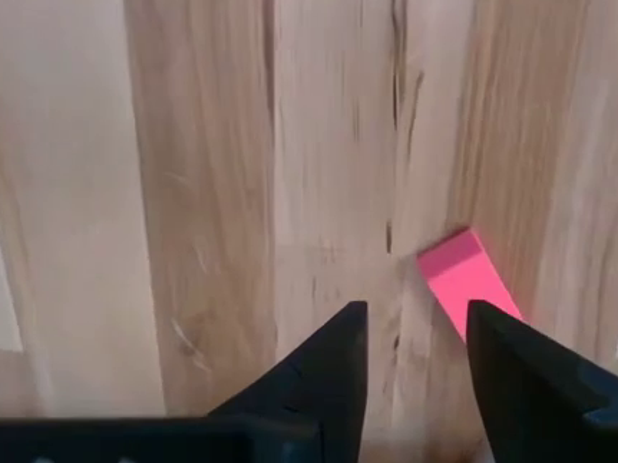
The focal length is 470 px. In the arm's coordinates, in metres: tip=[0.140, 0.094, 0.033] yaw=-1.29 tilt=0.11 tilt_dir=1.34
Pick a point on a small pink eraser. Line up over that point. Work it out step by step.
Small pink eraser: at (458, 268)
Where the gripper would land: (424, 255)
Offset right in the picture ≈ 0.012 m
Offset up in the picture ≈ -0.003 m
Picture right, in the arm's axes = (cos(yaw), sin(yaw)) = (cos(-1.29), sin(-1.29)) = (0.277, -0.961)
Picture up, in the arm's axes = (-sin(yaw), cos(yaw)) = (0.961, 0.277)
Move = offset right × picture right + offset up × picture up = 0.012 × (0.277, -0.961) + (-0.003) × (0.961, 0.277) = (0.000, -0.012) m
New position = tip + move = (0.140, 0.094) + (0.000, -0.012) = (0.140, 0.082) m
Length of the move = √(0.000² + (-0.012)²) = 0.012 m
Lined up already (within 0.02 m)? 0.012 < 0.02, so yes
